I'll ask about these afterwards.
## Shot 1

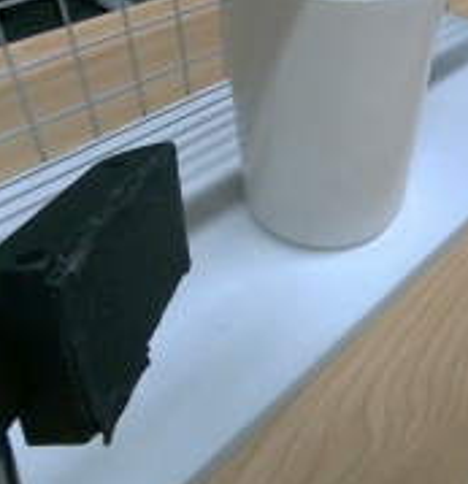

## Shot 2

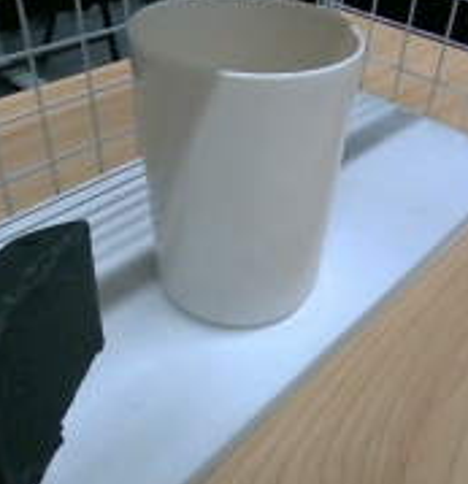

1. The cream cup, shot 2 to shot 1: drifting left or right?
right
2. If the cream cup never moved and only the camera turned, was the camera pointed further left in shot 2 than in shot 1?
no
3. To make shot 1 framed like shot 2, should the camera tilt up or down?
up
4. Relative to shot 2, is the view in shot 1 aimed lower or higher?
lower
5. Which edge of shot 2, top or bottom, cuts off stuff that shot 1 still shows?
bottom
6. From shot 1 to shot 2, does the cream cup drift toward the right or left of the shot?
left
